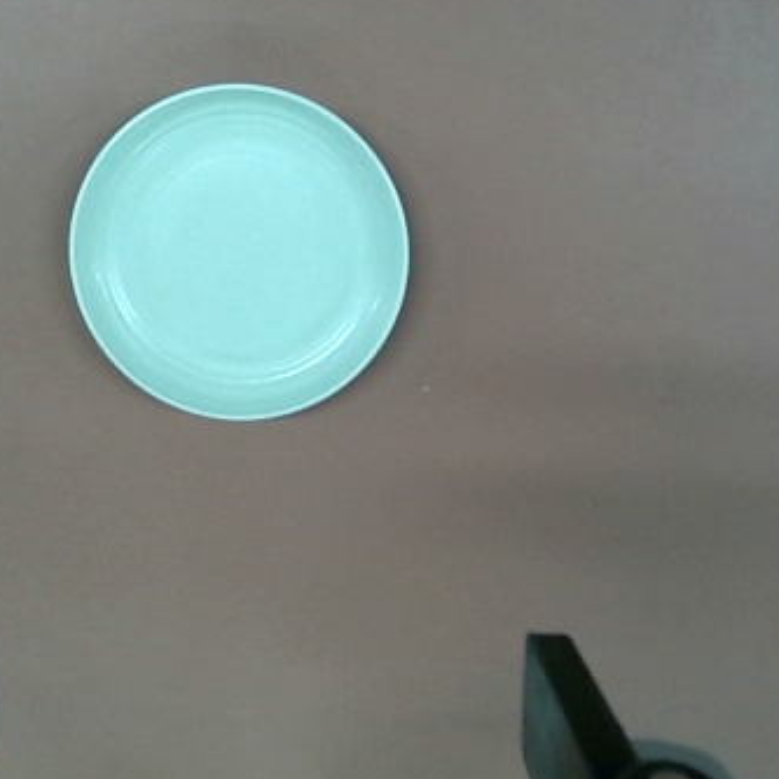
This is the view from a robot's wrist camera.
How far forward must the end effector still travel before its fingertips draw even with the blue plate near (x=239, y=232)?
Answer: Roughly 39.5 cm ahead of the tips.
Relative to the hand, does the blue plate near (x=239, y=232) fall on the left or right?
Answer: Easy: left.
